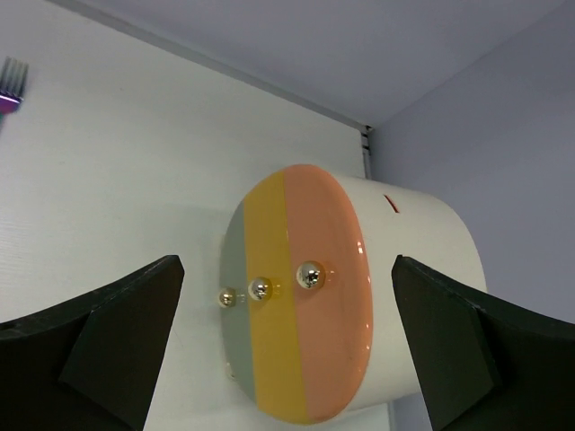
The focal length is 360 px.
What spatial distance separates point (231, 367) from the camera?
385mm

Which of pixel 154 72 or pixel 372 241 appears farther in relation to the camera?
pixel 154 72

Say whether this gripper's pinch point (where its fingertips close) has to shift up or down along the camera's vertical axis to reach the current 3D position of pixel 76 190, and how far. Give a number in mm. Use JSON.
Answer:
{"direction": "up", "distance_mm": 47}

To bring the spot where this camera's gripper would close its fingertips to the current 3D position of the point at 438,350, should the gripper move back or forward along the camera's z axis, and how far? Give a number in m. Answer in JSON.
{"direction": "back", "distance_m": 0.047}

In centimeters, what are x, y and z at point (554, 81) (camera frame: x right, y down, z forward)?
(36.9, -18.2, 47.8)

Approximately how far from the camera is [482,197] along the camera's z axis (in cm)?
53.4

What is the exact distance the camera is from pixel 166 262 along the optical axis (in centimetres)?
13.3

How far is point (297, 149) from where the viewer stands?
23.49 inches

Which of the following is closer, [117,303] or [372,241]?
[117,303]

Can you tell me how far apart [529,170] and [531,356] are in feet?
1.710

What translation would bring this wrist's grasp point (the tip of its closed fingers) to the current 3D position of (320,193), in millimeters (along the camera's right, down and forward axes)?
(29, -38, 140)

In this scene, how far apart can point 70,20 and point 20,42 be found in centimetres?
7.2

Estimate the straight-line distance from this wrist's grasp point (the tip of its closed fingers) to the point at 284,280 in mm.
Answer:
167

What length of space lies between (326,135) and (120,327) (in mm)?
594

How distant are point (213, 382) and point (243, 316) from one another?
105 mm

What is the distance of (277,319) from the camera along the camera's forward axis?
0.313 m

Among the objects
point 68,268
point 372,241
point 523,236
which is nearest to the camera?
point 372,241

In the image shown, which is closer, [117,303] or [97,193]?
[117,303]

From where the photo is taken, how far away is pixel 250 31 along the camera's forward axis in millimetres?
522

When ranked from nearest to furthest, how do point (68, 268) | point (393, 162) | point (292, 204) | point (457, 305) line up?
1. point (457, 305)
2. point (292, 204)
3. point (68, 268)
4. point (393, 162)

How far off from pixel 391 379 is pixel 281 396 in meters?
0.097

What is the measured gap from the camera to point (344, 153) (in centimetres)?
66.3

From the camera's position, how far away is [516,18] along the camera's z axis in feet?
1.665

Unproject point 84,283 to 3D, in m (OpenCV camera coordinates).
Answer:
(-0.208, 0.072, 0.366)

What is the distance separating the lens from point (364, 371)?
0.780 feet

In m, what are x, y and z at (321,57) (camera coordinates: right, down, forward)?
(0.059, -0.254, 0.569)

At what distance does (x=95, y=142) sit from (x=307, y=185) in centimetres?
27.5
